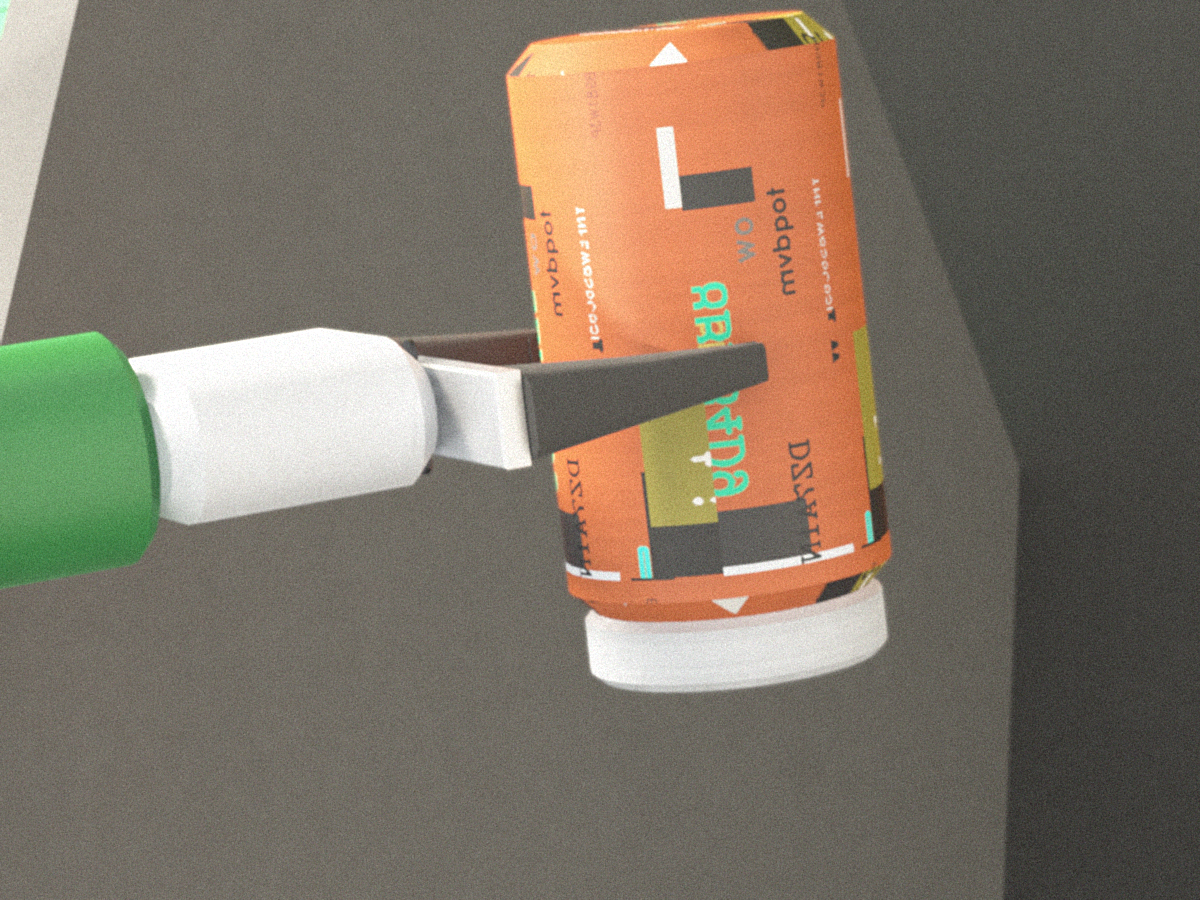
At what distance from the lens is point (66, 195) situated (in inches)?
41.10

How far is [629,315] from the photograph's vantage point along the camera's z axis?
864mm

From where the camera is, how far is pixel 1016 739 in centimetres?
204.4

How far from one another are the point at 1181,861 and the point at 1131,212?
0.408m

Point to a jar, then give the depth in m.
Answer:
(696, 250), 0.858 m

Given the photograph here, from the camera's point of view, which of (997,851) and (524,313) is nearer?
(524,313)

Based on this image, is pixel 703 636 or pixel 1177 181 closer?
pixel 703 636

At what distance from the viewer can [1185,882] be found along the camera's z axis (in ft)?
6.448

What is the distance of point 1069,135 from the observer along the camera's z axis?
2.273 m

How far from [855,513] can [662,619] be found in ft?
0.152

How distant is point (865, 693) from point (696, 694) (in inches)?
10.16

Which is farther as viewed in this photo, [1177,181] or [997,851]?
[1177,181]

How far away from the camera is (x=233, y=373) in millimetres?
826

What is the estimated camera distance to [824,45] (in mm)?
874

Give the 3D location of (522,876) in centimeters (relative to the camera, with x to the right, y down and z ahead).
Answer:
(-2.4, 13.5, 132.0)

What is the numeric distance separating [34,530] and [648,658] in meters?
0.139

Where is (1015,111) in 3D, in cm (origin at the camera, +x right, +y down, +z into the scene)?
(22.8, -18.6, 229.5)

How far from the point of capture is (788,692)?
165.6 centimetres
